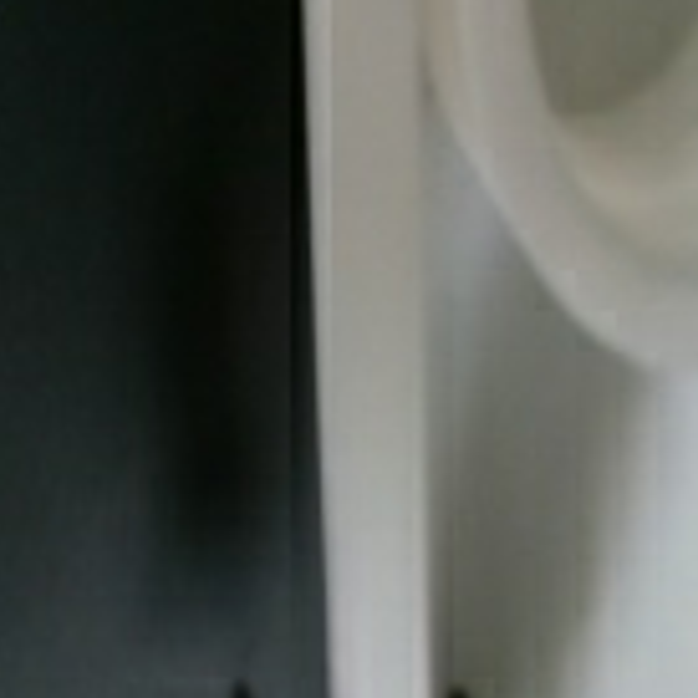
### Pixel x=145, y=201 — depth? Report lengths in mm.
85mm.

### What's the range from the camera to pixel x=257, y=593? Report lengths in mm.
91mm.

### In the actual world, pixel x=145, y=201 is how far from pixel x=221, y=221? Report lengths in mm.
8mm.

### From where this photo was taken, how far away is pixel x=221, y=221? Report lengths in mm.
86mm.

### What's the distance to pixel x=185, y=17 from the camera position? Report lengths in mm.
83mm.

### Give the depth of pixel x=73, y=12 relative to the camera. Report lengths in mm.
82mm.

### i need the depth for pixel x=119, y=175
Report lengths in mm.
85mm.

